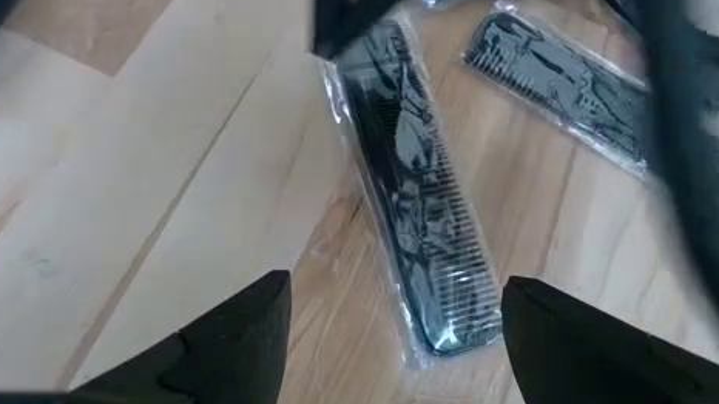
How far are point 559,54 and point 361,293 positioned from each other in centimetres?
12.9

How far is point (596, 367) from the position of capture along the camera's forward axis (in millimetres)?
72

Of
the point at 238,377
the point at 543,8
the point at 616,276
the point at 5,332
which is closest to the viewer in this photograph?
the point at 238,377

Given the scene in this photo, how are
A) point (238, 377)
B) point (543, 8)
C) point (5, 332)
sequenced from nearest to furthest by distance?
point (238, 377), point (5, 332), point (543, 8)

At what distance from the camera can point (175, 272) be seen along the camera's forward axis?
15.4cm

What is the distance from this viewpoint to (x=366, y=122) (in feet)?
0.60

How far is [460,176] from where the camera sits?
18.0 cm

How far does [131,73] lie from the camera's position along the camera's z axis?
17.5cm

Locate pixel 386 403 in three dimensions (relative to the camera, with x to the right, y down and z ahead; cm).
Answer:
(0.8, 6.1, 15.0)

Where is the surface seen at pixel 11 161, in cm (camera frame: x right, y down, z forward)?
(-11.3, -1.3, 15.9)

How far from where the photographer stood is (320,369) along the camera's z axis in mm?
151

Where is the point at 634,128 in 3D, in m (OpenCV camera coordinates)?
(0.108, -0.029, 0.198)

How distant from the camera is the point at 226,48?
184 millimetres

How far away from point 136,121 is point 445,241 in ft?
0.37

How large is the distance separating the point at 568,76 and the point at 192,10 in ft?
0.49

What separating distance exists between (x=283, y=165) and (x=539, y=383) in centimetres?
11.1

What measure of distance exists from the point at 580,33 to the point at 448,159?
8.8 centimetres

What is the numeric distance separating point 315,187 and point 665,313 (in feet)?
0.42

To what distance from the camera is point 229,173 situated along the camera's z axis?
0.17 metres

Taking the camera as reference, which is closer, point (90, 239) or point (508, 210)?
point (90, 239)

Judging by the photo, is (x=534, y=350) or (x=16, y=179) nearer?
(x=534, y=350)

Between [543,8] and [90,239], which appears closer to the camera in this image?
[90,239]

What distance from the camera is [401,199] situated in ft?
0.57
